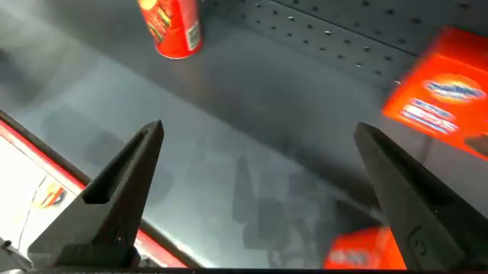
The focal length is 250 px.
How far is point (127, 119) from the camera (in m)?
0.313
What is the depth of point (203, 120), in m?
0.318
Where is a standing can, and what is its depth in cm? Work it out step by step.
Position in the image: (171, 27)
Endpoints: (149, 29), (201, 29)
Size in pixels = 201 - 149 = 52 px
Physical size ~ 6.7 cm
Distance from the camera = focal length * physical size / size in pixels = 250 * 6.7 / 52 = 32.2 cm
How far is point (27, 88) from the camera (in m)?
0.333
